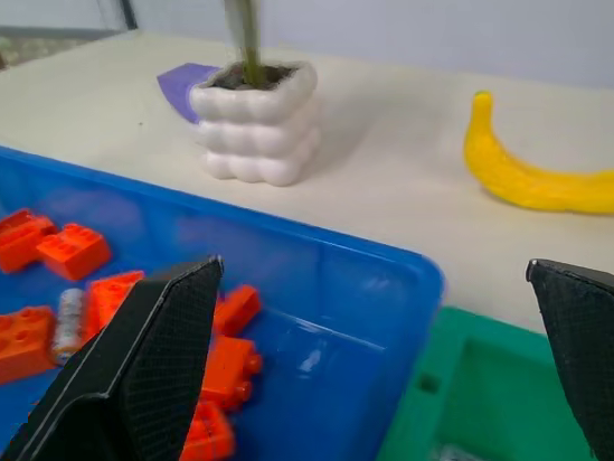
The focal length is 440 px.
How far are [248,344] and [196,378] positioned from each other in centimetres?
13.6

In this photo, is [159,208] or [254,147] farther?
[254,147]

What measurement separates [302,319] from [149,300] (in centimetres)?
17.6

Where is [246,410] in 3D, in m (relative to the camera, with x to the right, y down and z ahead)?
(-0.028, 0.083, 0.202)

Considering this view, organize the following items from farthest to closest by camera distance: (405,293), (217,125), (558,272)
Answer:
(217,125) > (405,293) > (558,272)

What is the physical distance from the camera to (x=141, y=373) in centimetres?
6.2

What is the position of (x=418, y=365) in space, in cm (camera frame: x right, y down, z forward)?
(3.6, 4.4, 14.1)

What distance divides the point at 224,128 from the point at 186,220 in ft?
0.442

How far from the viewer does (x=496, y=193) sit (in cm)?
32.4

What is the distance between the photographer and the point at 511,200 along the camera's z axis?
12.51 inches

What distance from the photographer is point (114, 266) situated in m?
0.295

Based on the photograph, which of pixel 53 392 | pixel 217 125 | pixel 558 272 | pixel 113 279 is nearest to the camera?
pixel 53 392

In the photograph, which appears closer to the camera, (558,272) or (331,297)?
(558,272)

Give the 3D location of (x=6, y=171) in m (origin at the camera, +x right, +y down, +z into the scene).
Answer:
(-0.207, -0.040, 0.305)

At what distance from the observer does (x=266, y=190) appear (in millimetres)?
353

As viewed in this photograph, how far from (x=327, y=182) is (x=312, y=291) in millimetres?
146

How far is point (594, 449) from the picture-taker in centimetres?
7.4

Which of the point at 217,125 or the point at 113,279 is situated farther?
the point at 217,125

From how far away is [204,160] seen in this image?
38.3 cm

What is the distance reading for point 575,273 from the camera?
0.084m

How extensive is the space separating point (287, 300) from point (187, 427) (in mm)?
162

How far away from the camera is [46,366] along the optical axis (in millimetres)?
226
